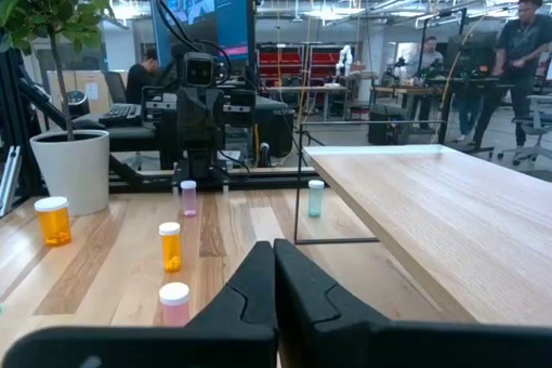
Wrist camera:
First claim: the white cap at (173, 292) is closer to the camera than the small orange bottle at (51, 206). Second claim: the small orange bottle at (51, 206) is closer to the camera than the white cap at (173, 292). Which should be accepted, the second claim or the first claim? The first claim.
To bring the white cap at (173, 292) horizontally closer to the small orange bottle at (51, 206), is moving it rightward in the image the wrong way? Yes.
Sorting objects by depth in ascending order, with depth measured from the camera, which comes first, the small orange bottle at (51, 206) or the white cap at (173, 292)? The white cap.
Counting the small orange bottle at (51, 206) and the white cap at (173, 292), how many lie further left in the image than the white cap at (173, 292): none or one? One.
Which side should I shove the white pot at (73, 161) from, left or right, so it slides out of the frame across the closer side edge? Right.
